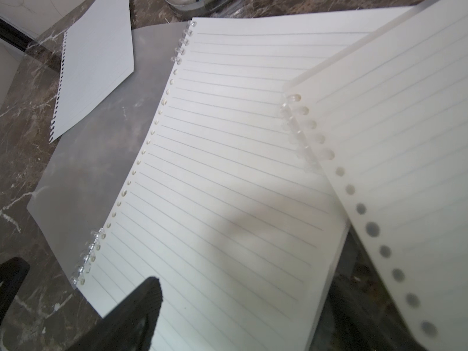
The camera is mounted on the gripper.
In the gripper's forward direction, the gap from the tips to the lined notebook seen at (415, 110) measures 1.7in.
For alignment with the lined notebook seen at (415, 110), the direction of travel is right.
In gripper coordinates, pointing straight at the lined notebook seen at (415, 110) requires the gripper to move up.
